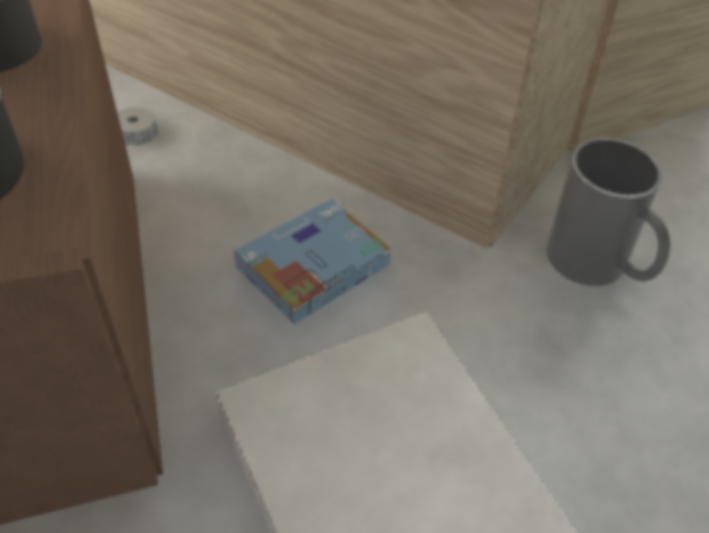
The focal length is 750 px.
I'd like the distance from the camera to the mug near x=605, y=218. Tell me briefly. -> The mug near x=605, y=218 sits 0.566 meters from the camera.
What depth would a depth sensor at the camera report for the box near x=312, y=259? Answer in a sentence. -> From the viewpoint of this photo, the box near x=312, y=259 is 0.610 meters away.
What is the distance between the gear near x=137, y=126 and the box near x=312, y=259, measured point to point? Answer in a sentence. -> Measured in 3D, the distance from the gear near x=137, y=126 to the box near x=312, y=259 is 0.235 meters.
What distance is pixel x=417, y=406 from the camera at? Answer in a sentence. -> The distance between the camera and pixel x=417, y=406 comes out to 0.513 meters.
Pixel x=93, y=106 and the gear near x=137, y=126: which is further from the camera? Answer in a sentence. -> Ranking pixel x=93, y=106 and the gear near x=137, y=126 by depth, the farther comes out as the gear near x=137, y=126.
